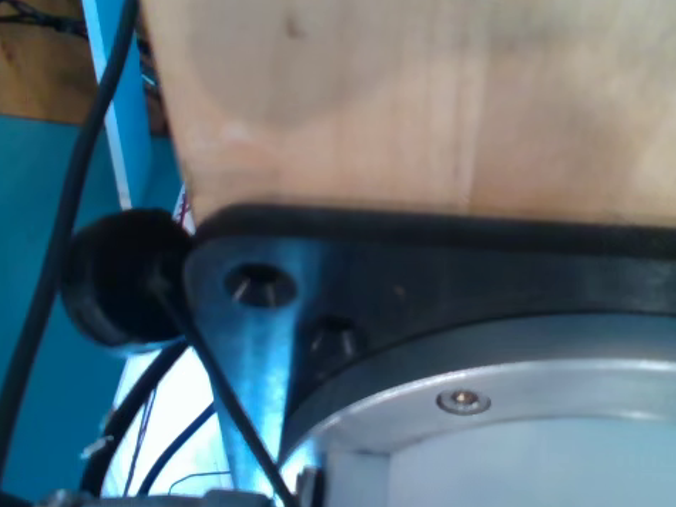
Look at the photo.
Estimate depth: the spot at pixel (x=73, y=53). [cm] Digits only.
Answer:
103.7
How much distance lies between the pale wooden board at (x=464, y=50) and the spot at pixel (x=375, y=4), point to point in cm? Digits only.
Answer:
1.3
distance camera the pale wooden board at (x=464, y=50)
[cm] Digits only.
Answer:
11.0
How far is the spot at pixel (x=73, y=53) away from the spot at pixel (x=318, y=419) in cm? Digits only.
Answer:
97.9
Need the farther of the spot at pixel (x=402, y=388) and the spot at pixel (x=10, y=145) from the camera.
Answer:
spot at pixel (x=10, y=145)
